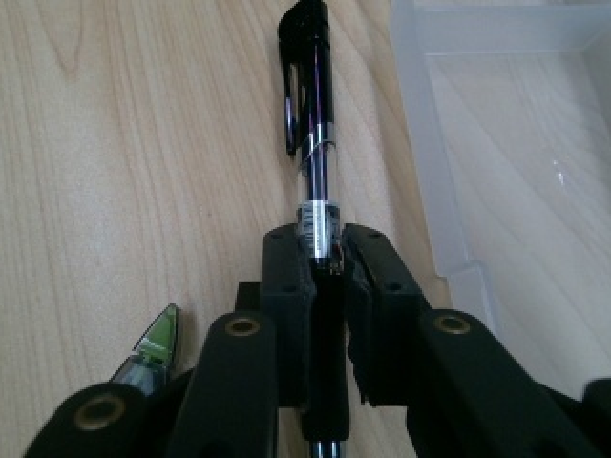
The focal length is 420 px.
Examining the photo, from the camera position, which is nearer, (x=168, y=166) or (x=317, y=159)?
(x=317, y=159)

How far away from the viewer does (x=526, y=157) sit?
5.24 inches

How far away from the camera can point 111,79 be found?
12.3cm

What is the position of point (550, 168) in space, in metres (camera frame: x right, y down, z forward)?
(0.077, -0.019, 0.133)

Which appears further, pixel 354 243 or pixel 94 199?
pixel 94 199

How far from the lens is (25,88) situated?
0.389ft

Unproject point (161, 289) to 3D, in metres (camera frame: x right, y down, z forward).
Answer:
(-0.038, 0.016, 0.108)

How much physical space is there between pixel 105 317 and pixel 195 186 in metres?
0.043

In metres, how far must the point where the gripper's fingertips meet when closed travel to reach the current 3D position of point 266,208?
0.020

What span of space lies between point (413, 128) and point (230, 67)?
60 mm

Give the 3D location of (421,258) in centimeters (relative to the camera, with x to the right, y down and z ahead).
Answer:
(3.3, 0.8, 12.0)

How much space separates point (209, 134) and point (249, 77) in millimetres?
23

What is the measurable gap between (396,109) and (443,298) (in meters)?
0.060

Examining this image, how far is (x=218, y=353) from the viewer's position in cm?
6.1

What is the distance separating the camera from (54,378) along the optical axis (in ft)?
0.325

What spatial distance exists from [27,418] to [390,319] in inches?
3.53

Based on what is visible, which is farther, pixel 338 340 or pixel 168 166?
pixel 168 166

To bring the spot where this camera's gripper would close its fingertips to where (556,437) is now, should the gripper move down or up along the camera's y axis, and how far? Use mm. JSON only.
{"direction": "down", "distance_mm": 18}

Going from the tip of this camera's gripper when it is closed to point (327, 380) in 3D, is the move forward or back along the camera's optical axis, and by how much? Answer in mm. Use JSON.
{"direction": "back", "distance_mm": 28}

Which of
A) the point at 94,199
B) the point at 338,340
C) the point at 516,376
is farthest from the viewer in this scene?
the point at 94,199

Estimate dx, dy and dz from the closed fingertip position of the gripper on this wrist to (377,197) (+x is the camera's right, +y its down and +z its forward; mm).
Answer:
(18, -16, 11)

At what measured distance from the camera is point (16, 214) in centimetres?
10.8

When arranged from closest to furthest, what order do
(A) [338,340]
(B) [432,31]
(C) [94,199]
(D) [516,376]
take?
(D) [516,376] < (A) [338,340] < (C) [94,199] < (B) [432,31]

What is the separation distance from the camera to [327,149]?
3.73 inches

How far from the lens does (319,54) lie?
0.322 ft

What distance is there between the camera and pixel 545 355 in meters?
0.116

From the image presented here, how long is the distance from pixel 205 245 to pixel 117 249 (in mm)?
23
